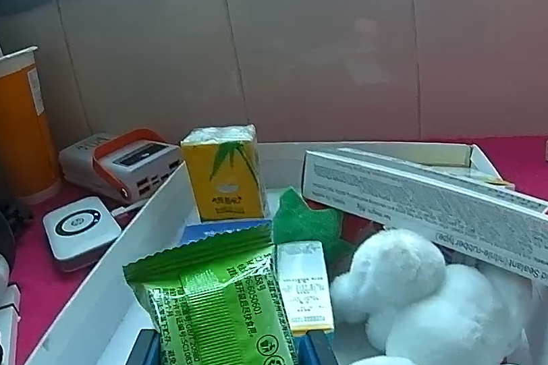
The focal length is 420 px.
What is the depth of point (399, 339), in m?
0.159
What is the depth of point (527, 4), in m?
0.313
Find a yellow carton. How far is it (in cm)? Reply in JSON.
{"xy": [222, 156], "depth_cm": 27.9}
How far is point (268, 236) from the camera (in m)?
0.133
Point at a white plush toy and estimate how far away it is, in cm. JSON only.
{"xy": [447, 324], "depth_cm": 14.7}
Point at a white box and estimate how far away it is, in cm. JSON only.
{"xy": [544, 242], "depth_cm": 13.5}
